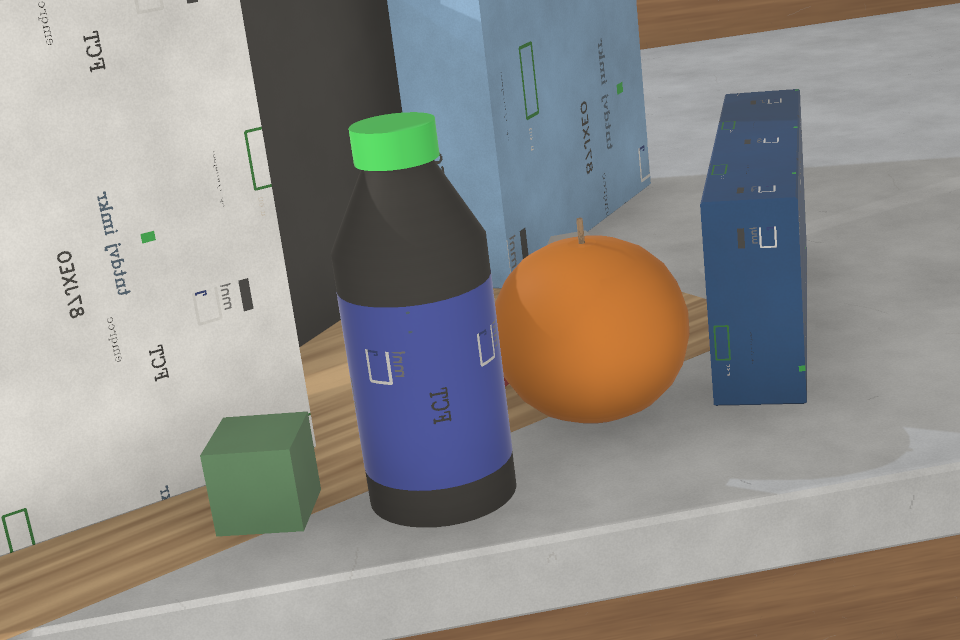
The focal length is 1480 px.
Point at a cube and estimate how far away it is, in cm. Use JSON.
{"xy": [261, 474], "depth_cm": 53.6}
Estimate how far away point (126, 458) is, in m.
0.57
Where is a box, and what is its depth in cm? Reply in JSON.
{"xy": [757, 251], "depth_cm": 57.6}
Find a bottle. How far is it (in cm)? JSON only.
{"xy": [420, 333], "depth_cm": 50.8}
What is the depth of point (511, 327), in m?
0.58
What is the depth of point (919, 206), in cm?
82.0
